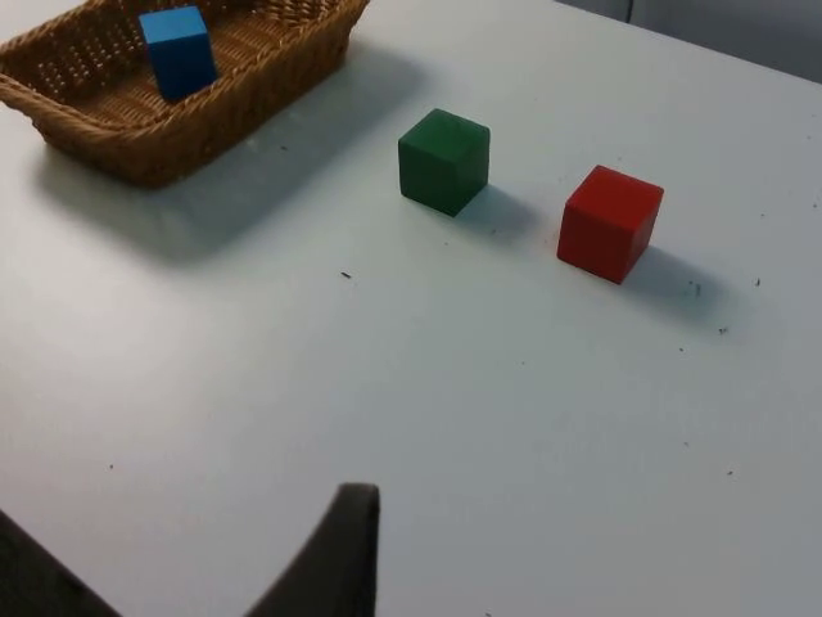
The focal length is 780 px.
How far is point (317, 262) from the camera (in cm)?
55.7
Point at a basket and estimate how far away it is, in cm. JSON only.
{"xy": [276, 70], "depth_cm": 62.6}
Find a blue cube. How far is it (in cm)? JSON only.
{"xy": [177, 49], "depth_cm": 64.4}
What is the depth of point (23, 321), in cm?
52.6
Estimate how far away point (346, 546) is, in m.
0.09
